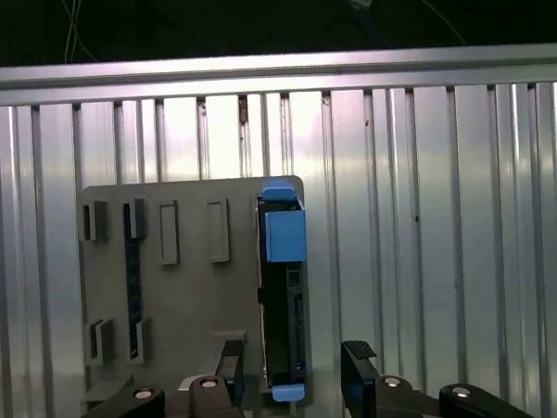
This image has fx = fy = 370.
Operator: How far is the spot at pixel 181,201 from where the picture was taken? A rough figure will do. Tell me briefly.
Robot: The distance between the lens and the spot at pixel 181,201 is 13 inches.
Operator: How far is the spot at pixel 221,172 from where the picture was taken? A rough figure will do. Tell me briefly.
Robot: The distance between the lens and the spot at pixel 221,172 is 14 inches.
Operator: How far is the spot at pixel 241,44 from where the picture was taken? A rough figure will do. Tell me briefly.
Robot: The distance between the lens and the spot at pixel 241,44 is 47 inches.
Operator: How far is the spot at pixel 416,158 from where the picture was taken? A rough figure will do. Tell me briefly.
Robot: The distance between the lens and the spot at pixel 416,158 is 14 inches.
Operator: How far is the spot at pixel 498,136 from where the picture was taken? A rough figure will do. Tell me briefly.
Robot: The distance between the lens and the spot at pixel 498,136 is 14 inches.
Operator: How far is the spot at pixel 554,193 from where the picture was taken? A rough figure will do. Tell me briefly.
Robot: The distance between the lens and the spot at pixel 554,193 is 14 inches.
